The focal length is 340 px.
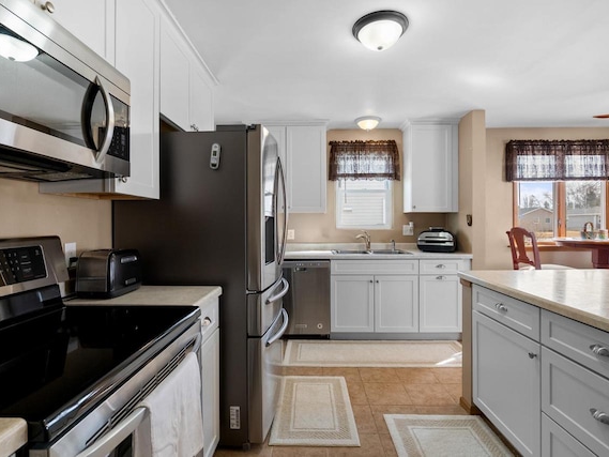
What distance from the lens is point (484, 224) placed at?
3470mm

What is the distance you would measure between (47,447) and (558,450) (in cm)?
168

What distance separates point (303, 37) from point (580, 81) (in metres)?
2.43

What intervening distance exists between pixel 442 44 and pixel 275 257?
5.71ft

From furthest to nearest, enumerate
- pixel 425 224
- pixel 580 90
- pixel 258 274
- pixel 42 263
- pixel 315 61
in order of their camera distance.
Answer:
pixel 425 224
pixel 580 90
pixel 315 61
pixel 258 274
pixel 42 263

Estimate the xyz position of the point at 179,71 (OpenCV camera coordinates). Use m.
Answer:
(-0.75, -0.94, 2.00)

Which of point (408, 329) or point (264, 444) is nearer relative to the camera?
point (264, 444)

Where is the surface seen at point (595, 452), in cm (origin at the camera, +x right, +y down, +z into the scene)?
(97, 75, 113)

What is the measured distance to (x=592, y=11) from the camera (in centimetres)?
188

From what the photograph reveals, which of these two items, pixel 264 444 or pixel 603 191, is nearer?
pixel 264 444

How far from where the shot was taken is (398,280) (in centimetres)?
343

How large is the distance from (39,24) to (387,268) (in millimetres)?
3128

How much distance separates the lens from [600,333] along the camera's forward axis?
1.11 meters

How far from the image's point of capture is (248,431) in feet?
5.78

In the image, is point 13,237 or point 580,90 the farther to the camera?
point 580,90

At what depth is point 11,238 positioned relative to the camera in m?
1.22

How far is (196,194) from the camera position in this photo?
1760 mm

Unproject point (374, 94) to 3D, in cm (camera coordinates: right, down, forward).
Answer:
(63, -121, 306)

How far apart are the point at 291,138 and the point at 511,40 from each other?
2.20 meters

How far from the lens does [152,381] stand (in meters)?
0.95

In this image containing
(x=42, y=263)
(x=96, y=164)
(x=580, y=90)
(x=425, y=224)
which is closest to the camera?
(x=96, y=164)

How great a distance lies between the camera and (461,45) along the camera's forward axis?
2204mm

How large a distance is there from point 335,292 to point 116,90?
8.90ft
